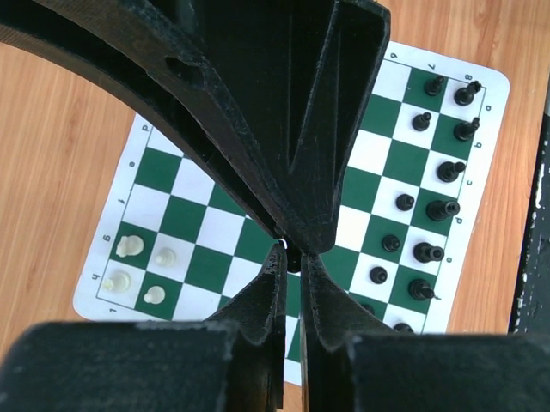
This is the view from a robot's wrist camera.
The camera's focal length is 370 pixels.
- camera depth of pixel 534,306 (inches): 12.7
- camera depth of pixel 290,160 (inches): 4.4
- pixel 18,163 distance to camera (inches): 14.6
